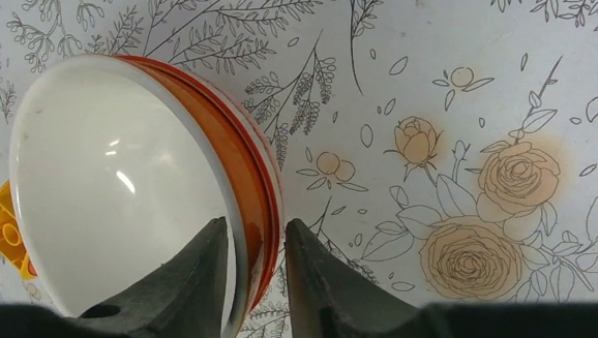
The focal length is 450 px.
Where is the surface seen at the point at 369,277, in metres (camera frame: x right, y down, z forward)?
(0.032, 0.050, 0.209)

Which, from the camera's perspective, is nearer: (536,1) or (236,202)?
(236,202)

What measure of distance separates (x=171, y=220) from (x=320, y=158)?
7.4 cm

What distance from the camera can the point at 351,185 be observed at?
0.200m

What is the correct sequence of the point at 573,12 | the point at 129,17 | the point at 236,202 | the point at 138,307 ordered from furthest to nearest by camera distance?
the point at 129,17
the point at 573,12
the point at 236,202
the point at 138,307

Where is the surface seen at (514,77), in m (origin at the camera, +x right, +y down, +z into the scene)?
(0.077, -0.033, 0.168)

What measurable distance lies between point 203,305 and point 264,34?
0.135 metres

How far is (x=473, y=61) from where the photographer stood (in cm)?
17.1

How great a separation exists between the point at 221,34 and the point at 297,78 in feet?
0.133

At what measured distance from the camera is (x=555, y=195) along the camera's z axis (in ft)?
0.574

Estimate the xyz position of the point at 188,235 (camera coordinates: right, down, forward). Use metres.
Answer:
(-0.051, 0.031, 0.203)

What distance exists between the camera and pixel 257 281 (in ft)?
0.463

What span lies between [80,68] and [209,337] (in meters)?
0.094

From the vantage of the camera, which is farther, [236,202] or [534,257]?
[534,257]

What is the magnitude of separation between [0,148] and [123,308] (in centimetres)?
26.0

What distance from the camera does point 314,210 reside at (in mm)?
209

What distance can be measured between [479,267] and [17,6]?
269 mm

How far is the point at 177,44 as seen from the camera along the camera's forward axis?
0.208m

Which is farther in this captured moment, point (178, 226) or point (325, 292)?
point (178, 226)

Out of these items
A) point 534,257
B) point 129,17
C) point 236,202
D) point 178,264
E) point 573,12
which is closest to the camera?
point 178,264

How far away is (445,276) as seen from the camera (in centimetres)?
19.8

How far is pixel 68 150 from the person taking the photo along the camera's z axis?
0.174 metres

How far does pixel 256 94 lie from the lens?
20.3cm
